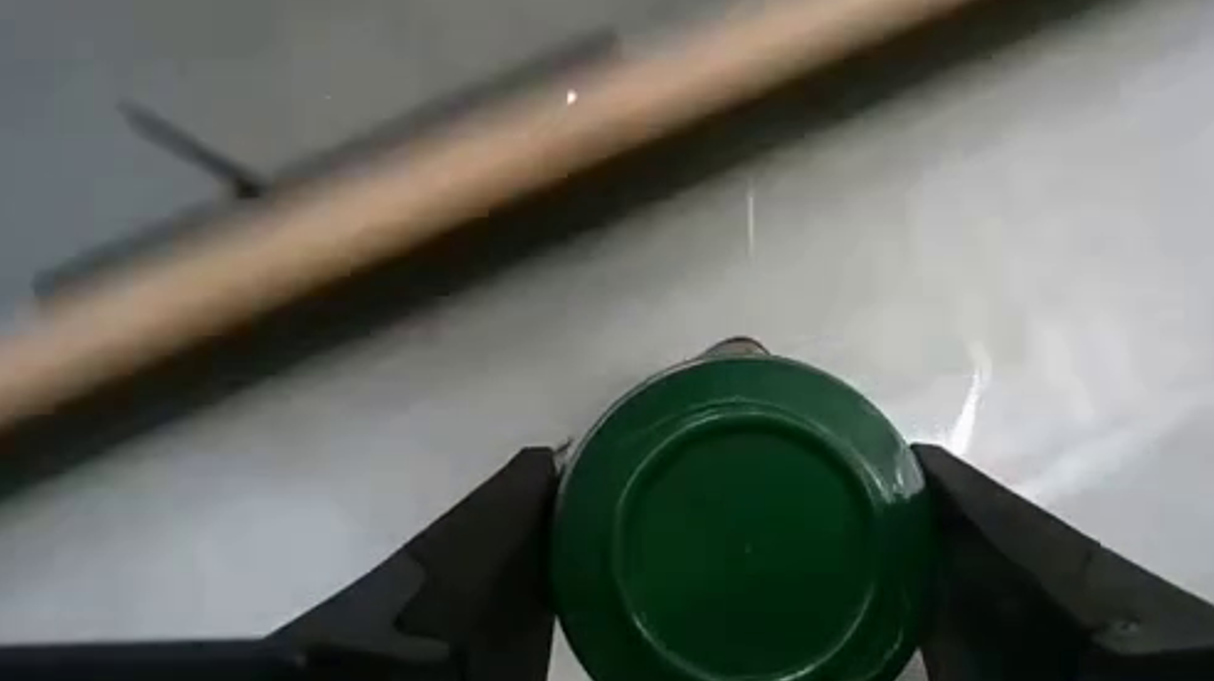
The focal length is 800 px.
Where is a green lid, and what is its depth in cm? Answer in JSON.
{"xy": [741, 526], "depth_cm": 8.6}
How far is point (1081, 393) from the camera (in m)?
0.23
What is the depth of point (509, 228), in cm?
21.7
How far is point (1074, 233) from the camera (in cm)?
23.0
